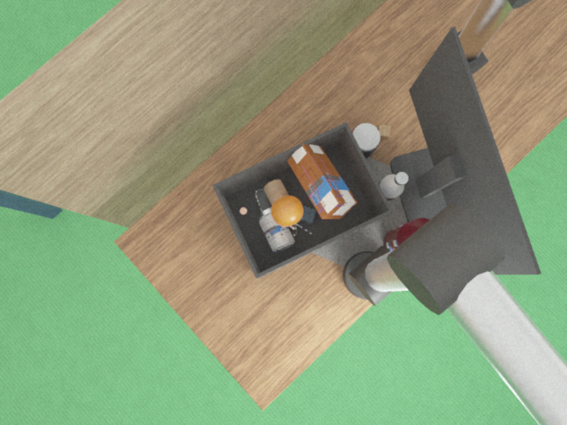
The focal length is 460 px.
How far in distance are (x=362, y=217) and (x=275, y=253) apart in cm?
27.1

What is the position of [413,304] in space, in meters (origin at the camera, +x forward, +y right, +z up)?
(2.154, 0.614, -0.433)

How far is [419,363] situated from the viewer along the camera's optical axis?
211.8 cm

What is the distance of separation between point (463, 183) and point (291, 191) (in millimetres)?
468

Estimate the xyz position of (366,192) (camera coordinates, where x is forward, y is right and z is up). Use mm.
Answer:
(1265, 231, 56)

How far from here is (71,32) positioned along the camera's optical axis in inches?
92.02

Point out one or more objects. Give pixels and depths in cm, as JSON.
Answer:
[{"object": "block", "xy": [308, 214], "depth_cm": 127.1}, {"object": "monitor", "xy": [468, 161], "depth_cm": 101.4}, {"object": "box", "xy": [322, 182], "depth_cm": 112.0}, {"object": "bottle", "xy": [393, 185], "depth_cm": 112.6}]

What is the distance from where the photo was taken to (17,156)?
0.875 metres

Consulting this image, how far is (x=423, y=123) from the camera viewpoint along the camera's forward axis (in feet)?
3.970

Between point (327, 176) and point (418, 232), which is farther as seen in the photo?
point (327, 176)

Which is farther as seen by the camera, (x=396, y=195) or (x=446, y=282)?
(x=396, y=195)

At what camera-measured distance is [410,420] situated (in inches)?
82.07

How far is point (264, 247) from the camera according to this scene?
1296mm

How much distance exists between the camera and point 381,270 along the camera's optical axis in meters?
0.860

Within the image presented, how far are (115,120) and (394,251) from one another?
726 millimetres

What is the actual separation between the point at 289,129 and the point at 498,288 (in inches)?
34.60

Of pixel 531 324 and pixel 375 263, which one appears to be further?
pixel 375 263

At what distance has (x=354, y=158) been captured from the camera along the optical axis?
4.036 feet
